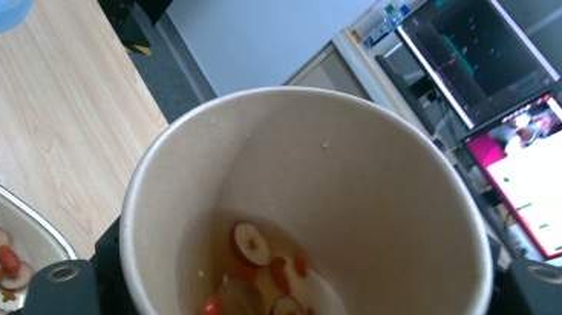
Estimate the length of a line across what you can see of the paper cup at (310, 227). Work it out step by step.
True size ~ 7.7 cm
Endpoints: (120, 227), (483, 227)
Size in pixels = 483 - 120 = 363 px
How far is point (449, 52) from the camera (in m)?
1.508
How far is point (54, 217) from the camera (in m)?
0.317
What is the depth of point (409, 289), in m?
0.088
